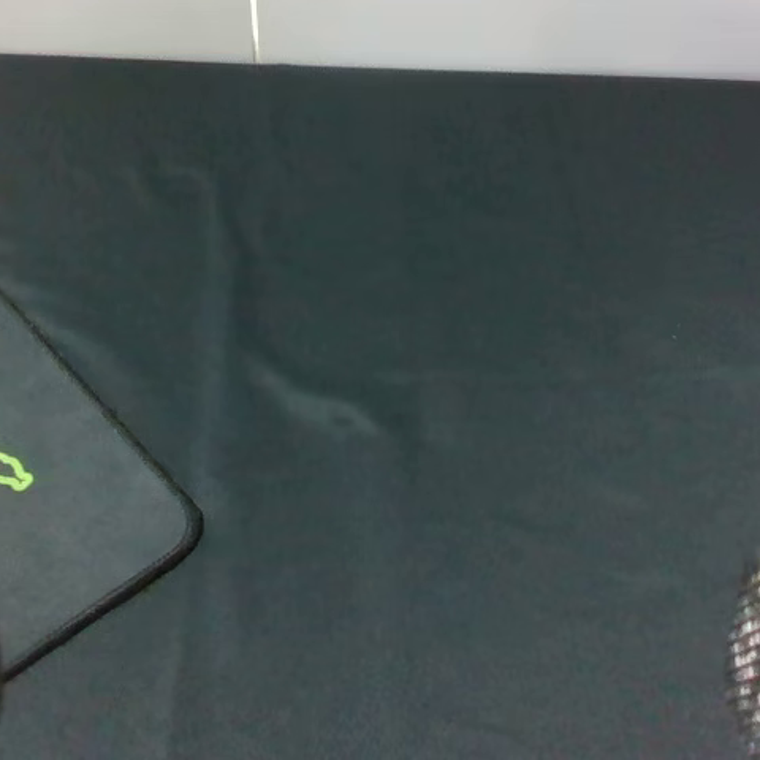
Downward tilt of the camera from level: 49 deg
